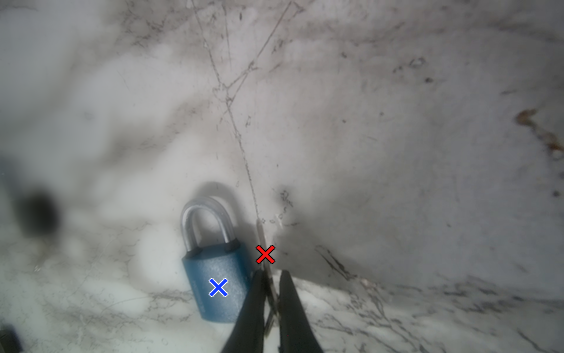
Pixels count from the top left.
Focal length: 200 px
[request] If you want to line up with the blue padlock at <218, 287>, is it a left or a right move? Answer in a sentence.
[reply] In the photo, the blue padlock at <218, 287> is found to the left of the gripper.
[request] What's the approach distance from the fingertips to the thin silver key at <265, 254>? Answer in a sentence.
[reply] Counting only the direction the gripper points, the thin silver key at <265, 254> is ahead of the jaw tips by 1.2 cm.
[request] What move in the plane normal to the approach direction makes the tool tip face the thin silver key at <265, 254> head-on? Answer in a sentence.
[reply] To face the thin silver key at <265, 254> head-on, the hand should translate 0.3 cm to the left and 0.3 cm up.
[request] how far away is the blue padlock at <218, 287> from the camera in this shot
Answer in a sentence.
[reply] The camera is separated from the blue padlock at <218, 287> by 10.0 cm.
